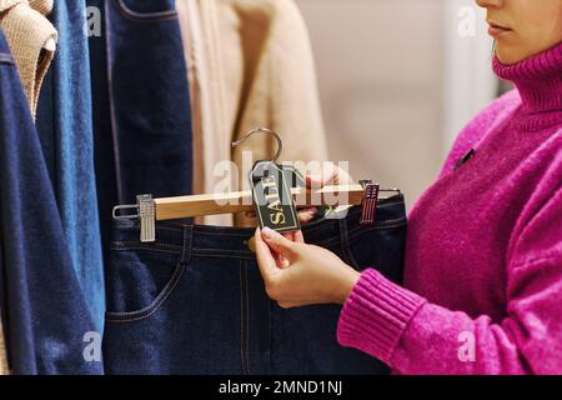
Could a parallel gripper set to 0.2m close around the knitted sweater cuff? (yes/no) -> Yes
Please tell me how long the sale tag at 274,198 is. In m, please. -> 0.09m
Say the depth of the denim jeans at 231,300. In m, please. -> 1.31m
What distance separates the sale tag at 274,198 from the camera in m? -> 1.26m
